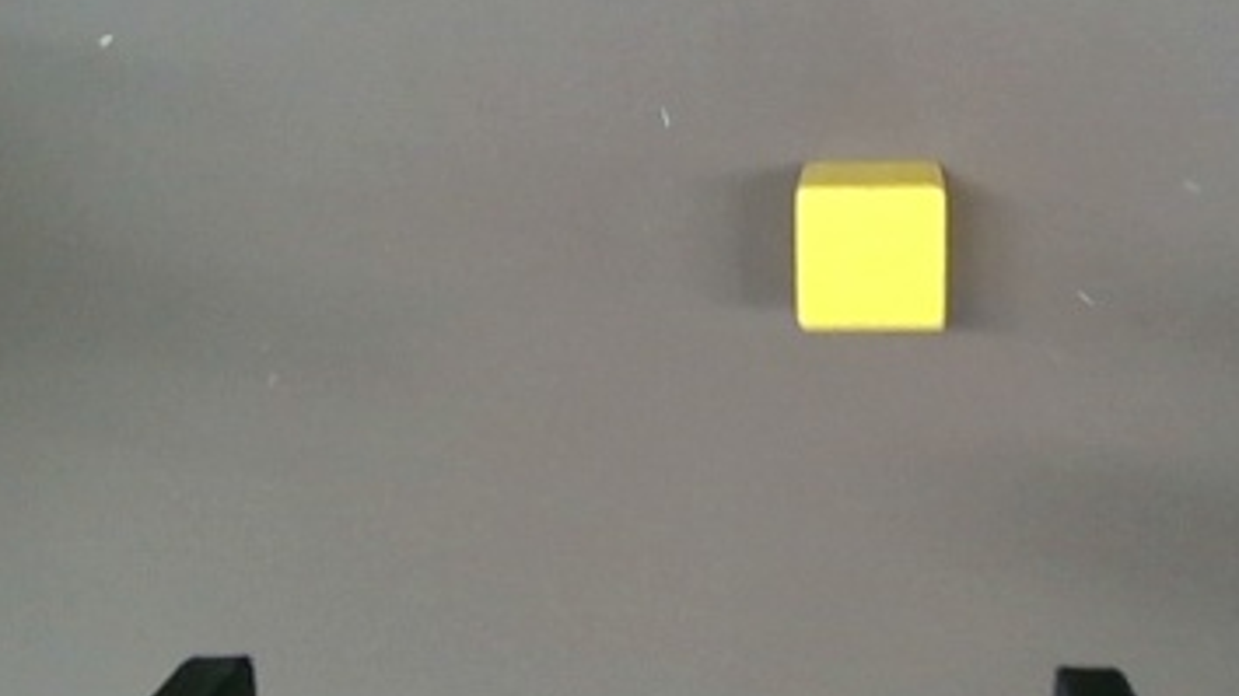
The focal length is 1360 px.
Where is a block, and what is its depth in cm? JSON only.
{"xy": [869, 218], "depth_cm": 45.5}
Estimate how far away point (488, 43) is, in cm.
50.3
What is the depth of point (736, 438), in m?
0.525
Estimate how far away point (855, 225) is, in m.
0.457
